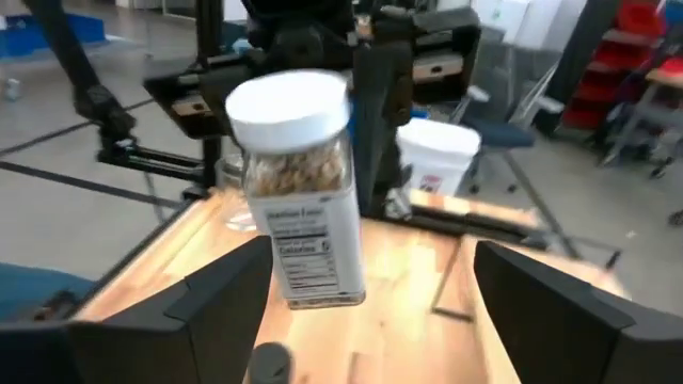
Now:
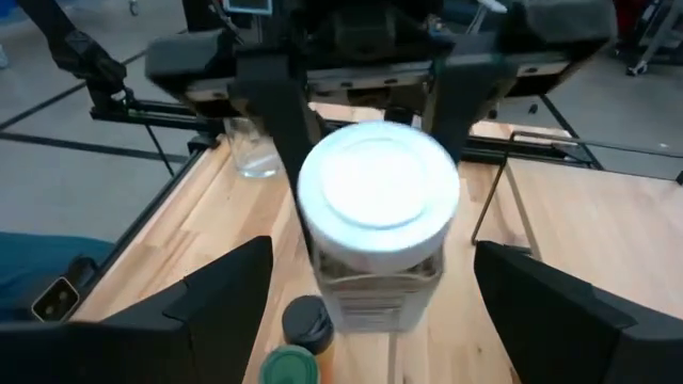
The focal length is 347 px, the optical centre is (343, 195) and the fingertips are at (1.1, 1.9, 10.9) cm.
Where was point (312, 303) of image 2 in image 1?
[277, 350]
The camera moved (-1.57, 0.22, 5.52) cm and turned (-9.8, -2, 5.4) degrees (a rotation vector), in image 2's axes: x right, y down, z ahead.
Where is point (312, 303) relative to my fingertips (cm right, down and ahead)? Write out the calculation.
In image 1: (277, 350)
Lens distortion: small, but the parallax is too slight for a reliable depth
Depth ≈ 29.6 cm
Right of the camera = (x - centre x) * depth / focal length = (312 - 343) * 29.6 / 347 = -2.6 cm
Down from the camera = (y - centre y) * depth / focal length = (303 - 195) * 29.6 / 347 = 9.2 cm
Offset = (right, down, depth) - fingertips = (-2.6, 9.2, 29.6) - (1.1, 1.9, 10.9) = (-3.7, 7.3, 18.7) cm
Between the fingers? no
